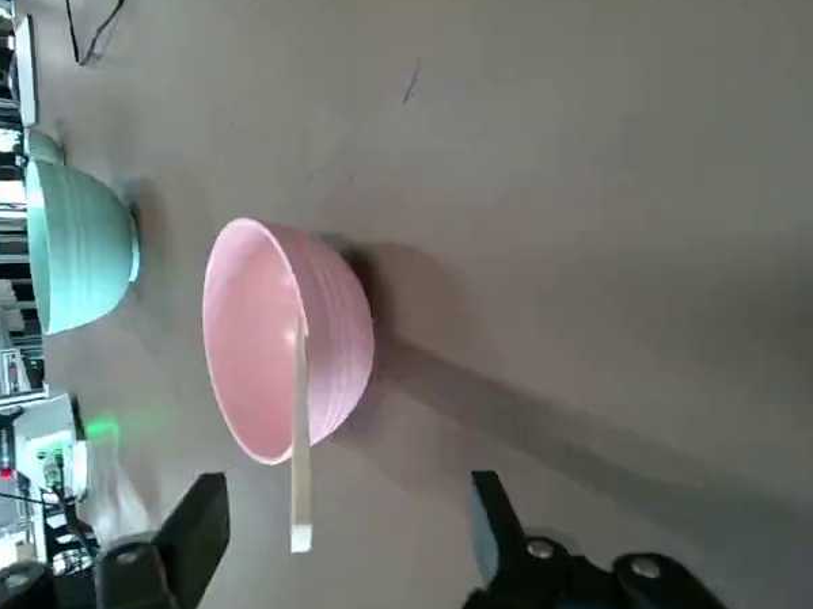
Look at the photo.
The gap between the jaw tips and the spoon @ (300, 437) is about 0.030 meters.
